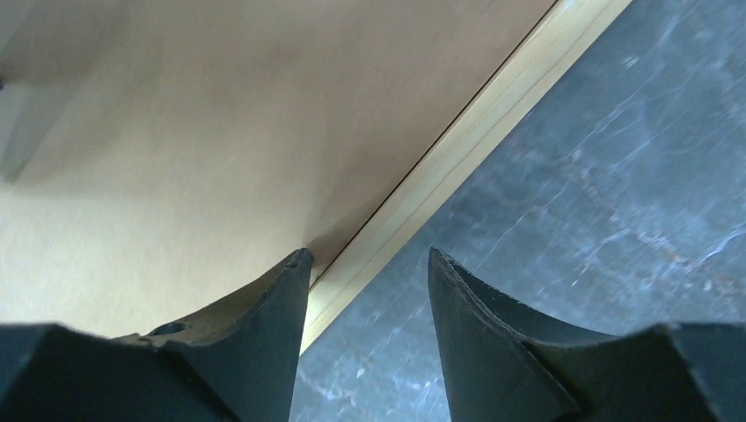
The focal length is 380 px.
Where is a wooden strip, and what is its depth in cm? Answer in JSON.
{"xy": [576, 21], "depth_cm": 11.6}
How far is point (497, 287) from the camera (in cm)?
16.2
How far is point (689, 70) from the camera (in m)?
0.125
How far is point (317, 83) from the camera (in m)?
0.132
